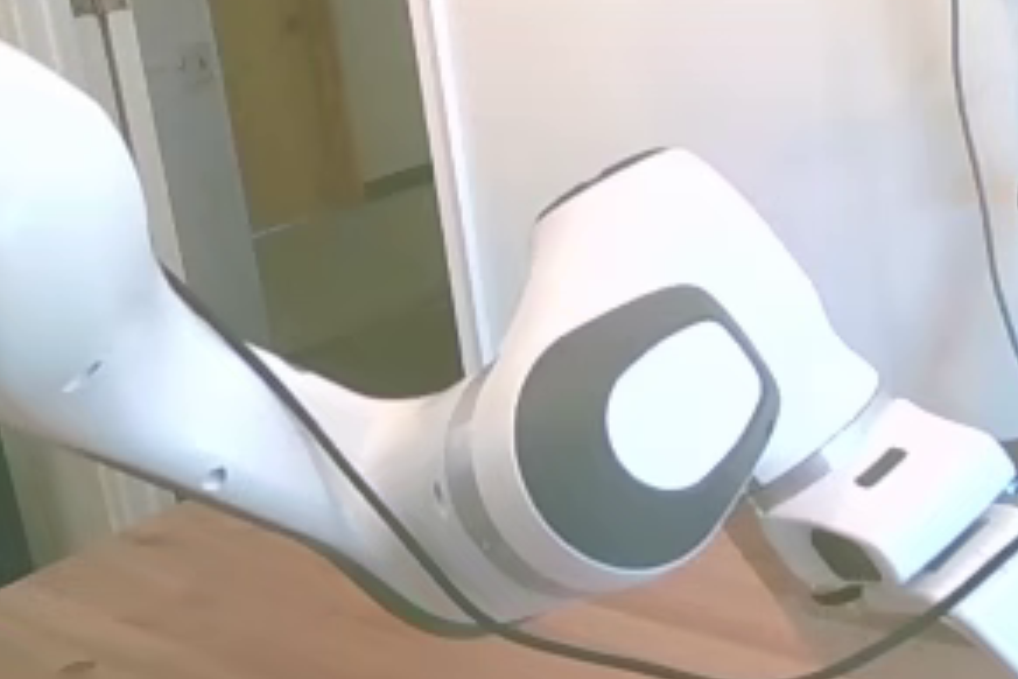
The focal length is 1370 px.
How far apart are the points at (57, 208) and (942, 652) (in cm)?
35.0
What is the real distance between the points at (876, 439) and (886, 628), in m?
0.084
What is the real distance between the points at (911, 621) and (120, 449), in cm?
30.1
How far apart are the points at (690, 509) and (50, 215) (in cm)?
22.1
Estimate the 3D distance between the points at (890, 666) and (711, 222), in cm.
20.5
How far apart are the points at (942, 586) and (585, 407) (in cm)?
13.9
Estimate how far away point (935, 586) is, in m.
0.465
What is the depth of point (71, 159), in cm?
38.9
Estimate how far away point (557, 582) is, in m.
0.470
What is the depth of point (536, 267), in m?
0.511
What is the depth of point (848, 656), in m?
0.600
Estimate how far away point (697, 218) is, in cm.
51.2
